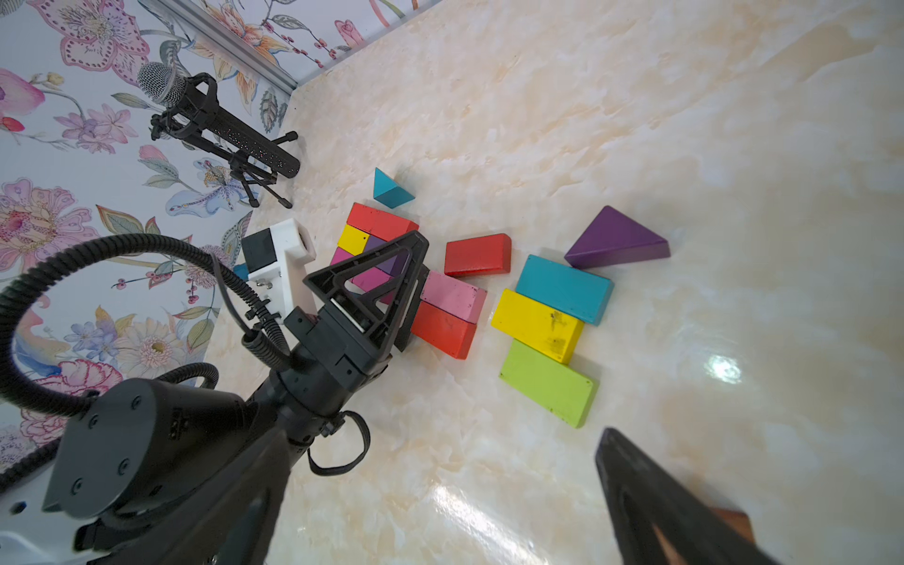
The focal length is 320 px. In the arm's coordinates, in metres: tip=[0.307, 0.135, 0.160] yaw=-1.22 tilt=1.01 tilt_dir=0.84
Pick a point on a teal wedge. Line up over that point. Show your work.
Teal wedge: pixel (392, 189)
Where the gripper would land: (575, 430)
Gap right in the picture ≈ -0.159 m
Gap up in the picture ≈ 0.221 m
Picture right, in the arm's axes = (cos(yaw), sin(yaw)) = (cos(-1.22), sin(-1.22)) = (0.344, -0.939)
Picture up, in the arm's axes = (-sin(yaw), cos(yaw)) = (0.939, 0.344)
Move = gap right * picture right + gap up * picture up = -0.159 * (0.344, -0.939) + 0.221 * (0.939, 0.344) = (0.153, 0.225) m
Target = tip + move = (0.307, 0.135) + (0.153, 0.225) = (0.460, 0.360) m
Length of the move = sqrt(0.153^2 + 0.225^2) = 0.272 m
Lined up before the move (within 0.02 m)? 0.272 >= 0.02, so no
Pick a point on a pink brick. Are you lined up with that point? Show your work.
Pink brick: pixel (452, 296)
Where the gripper would land: (575, 430)
Gap right in the picture ≈ -0.089 m
Gap up in the picture ≈ 0.097 m
Picture right, in the arm's axes = (cos(yaw), sin(yaw)) = (cos(-1.22), sin(-1.22)) = (0.344, -0.939)
Picture up, in the arm's axes = (-sin(yaw), cos(yaw)) = (0.939, 0.344)
Move = gap right * picture right + gap up * picture up = -0.089 * (0.344, -0.939) + 0.097 * (0.939, 0.344) = (0.060, 0.117) m
Target = tip + move = (0.307, 0.135) + (0.060, 0.117) = (0.367, 0.252) m
Length of the move = sqrt(0.060^2 + 0.117^2) = 0.131 m
Lined up (within 0.02 m)? 0.131 >= 0.02, so no
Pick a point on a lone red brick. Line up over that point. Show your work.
Lone red brick: pixel (477, 254)
Where the gripper would land: (575, 430)
Gap right in the picture ≈ -0.062 m
Gap up in the picture ≈ 0.127 m
Picture right, in the arm's axes = (cos(yaw), sin(yaw)) = (cos(-1.22), sin(-1.22)) = (0.344, -0.939)
Picture up, in the arm's axes = (-sin(yaw), cos(yaw)) = (0.939, 0.344)
Move = gap right * picture right + gap up * picture up = -0.062 * (0.344, -0.939) + 0.127 * (0.939, 0.344) = (0.098, 0.102) m
Target = tip + move = (0.307, 0.135) + (0.098, 0.102) = (0.405, 0.237) m
Length of the move = sqrt(0.098^2 + 0.102^2) = 0.141 m
Lined up before the move (within 0.02 m)? 0.141 >= 0.02, so no
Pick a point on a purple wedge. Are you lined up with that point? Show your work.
Purple wedge: pixel (615, 238)
Where the gripper would land: (575, 430)
Gap right in the picture ≈ 0.045 m
Gap up in the picture ≈ 0.103 m
Picture right, in the arm's axes = (cos(yaw), sin(yaw)) = (cos(-1.22), sin(-1.22)) = (0.344, -0.939)
Picture up, in the arm's axes = (-sin(yaw), cos(yaw)) = (0.939, 0.344)
Move = gap right * picture right + gap up * picture up = 0.045 * (0.344, -0.939) + 0.103 * (0.939, 0.344) = (0.112, -0.007) m
Target = tip + move = (0.307, 0.135) + (0.112, -0.007) = (0.419, 0.128) m
Length of the move = sqrt(0.112^2 + (-0.007)^2) = 0.112 m
Lined up (within 0.02 m)? 0.112 >= 0.02, so no
